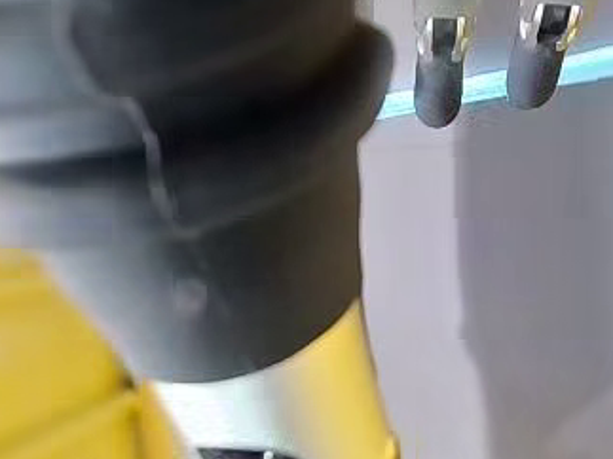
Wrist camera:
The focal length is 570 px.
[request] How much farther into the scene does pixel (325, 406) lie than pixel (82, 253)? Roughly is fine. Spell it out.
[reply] Four centimetres
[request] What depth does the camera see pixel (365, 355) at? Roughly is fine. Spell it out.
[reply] Ten centimetres
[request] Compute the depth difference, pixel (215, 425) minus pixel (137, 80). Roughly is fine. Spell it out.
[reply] Four centimetres
